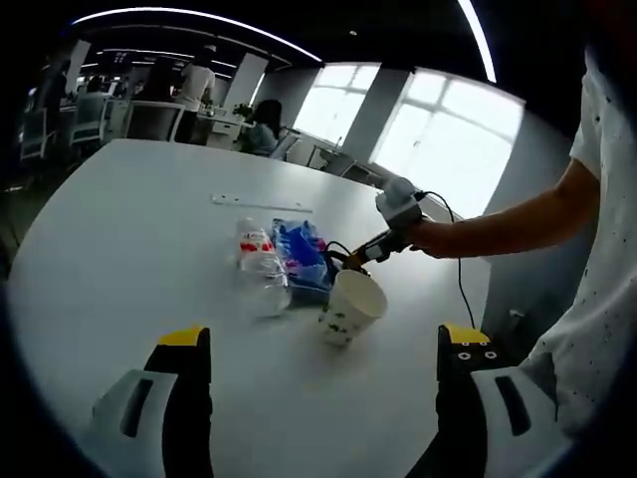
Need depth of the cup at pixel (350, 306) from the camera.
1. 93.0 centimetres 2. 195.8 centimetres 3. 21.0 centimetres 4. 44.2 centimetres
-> 3.
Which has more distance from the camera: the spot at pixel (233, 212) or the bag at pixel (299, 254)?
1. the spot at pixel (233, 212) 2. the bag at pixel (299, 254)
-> 1.
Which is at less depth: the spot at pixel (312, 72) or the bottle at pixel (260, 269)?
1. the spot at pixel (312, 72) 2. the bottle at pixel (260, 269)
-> 2.
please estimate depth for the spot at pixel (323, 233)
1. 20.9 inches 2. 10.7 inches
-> 1.
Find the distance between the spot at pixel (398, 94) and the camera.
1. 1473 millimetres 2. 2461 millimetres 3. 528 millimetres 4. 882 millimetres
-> 2.
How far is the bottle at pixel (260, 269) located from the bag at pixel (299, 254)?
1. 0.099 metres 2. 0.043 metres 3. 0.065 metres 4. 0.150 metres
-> 1.
